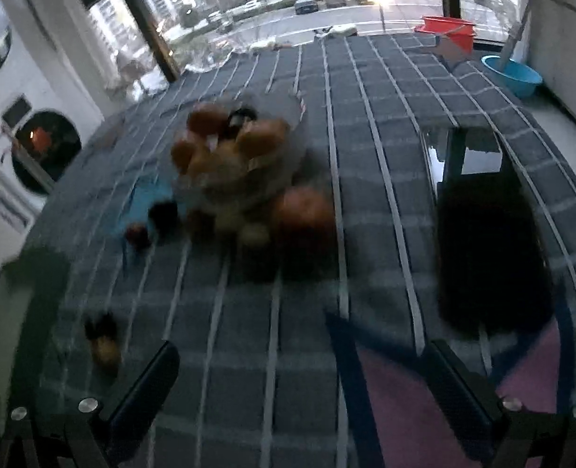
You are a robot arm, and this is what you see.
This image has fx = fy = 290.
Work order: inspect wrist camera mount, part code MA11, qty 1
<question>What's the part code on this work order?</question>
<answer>The part code is MA11.</answer>
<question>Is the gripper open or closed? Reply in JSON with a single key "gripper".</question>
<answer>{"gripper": "open"}</answer>
<question>From the camera, how far is the surface at (238,130)? Use centimeters. Tell me briefly.</question>
<answer>About 22.1cm.</answer>
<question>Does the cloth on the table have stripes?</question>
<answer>Yes, the cloth is dark with light stripes.</answer>
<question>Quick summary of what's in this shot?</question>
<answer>A gripper's view over a dark striped cloth, with a clear bowl of brownish-orange round items, more small items around it, a black object on the right, and red and blue containers at the back.</answer>
